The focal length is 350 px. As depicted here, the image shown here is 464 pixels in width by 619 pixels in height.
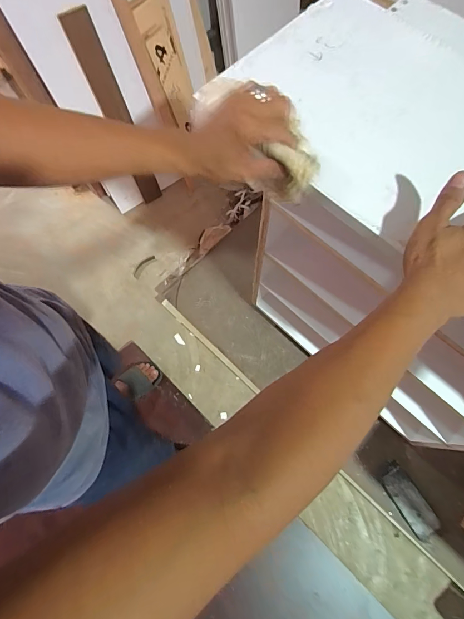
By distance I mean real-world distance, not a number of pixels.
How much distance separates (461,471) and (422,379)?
65.3 centimetres

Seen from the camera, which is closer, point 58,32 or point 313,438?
point 313,438

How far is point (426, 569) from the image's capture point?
46.51 inches

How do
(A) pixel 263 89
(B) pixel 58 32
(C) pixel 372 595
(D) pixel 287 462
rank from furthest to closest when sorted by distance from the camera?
(C) pixel 372 595 → (B) pixel 58 32 → (A) pixel 263 89 → (D) pixel 287 462

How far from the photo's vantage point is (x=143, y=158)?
376mm

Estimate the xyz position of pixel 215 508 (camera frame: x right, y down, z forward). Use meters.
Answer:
(-0.009, 0.112, 0.194)

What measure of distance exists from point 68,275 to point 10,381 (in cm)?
140.0

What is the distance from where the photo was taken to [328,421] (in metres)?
0.23

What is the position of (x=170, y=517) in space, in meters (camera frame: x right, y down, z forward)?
(-0.032, 0.110, 0.182)

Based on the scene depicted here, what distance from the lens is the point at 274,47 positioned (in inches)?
18.42

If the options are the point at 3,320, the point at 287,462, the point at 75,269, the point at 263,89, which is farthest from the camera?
the point at 75,269

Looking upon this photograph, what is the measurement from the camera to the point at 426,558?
1.20 meters

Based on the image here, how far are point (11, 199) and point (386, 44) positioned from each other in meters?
1.77

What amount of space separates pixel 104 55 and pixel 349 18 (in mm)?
987

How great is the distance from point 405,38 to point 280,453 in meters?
0.55

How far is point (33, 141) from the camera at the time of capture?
34.4 centimetres

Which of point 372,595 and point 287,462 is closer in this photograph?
point 287,462

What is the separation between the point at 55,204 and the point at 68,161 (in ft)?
4.99

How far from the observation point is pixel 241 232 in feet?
4.80

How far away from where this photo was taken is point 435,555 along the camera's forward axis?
3.766ft

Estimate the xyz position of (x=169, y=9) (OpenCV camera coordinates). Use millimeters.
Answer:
(-233, -1127, 1296)

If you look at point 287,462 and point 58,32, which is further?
point 58,32

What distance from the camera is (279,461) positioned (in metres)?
0.22
